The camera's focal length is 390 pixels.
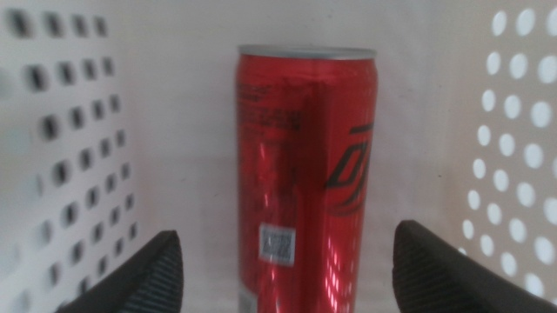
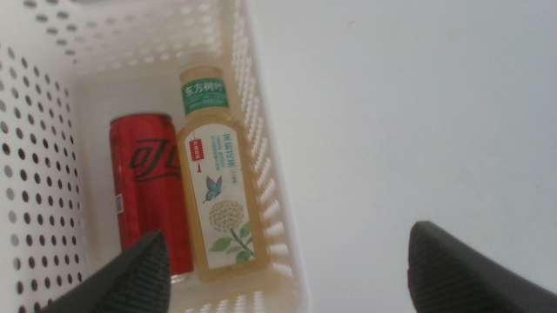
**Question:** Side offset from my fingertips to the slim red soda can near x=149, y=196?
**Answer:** Left: 10.4 centimetres

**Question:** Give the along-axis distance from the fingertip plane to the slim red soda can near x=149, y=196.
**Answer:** About 17.5 centimetres

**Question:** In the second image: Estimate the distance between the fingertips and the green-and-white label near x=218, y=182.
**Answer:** About 19.7 centimetres

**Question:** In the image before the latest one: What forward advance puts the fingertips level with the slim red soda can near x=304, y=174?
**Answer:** About 4.3 centimetres

